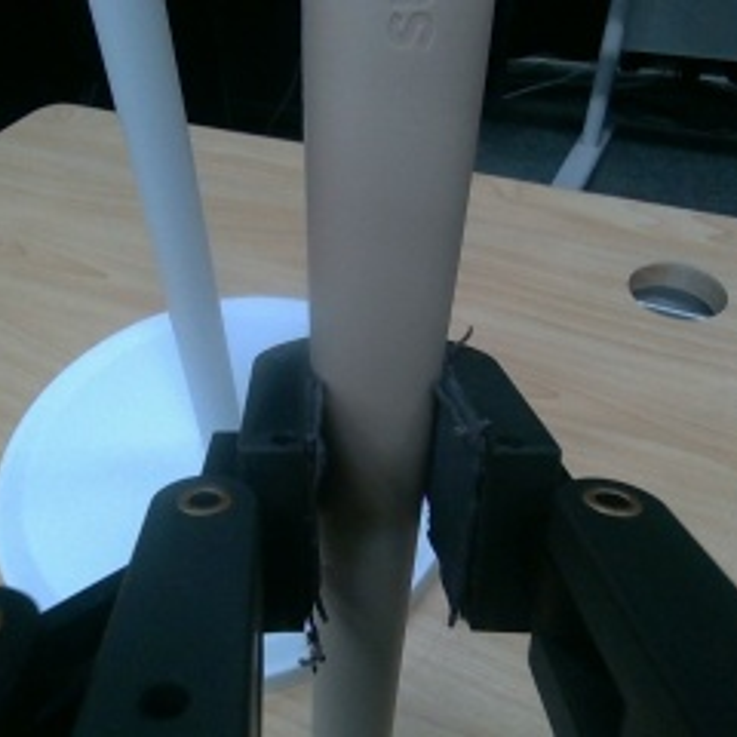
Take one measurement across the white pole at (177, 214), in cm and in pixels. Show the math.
Real size ≈ 1.8 cm
Endpoints: (147, 222), (201, 209)
Size in pixels = sqrt((201 - 147)^2 + (222 - 209)^2) = 56 px
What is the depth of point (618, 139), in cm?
163.7
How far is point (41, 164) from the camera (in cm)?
53.8
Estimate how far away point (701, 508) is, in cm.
27.1
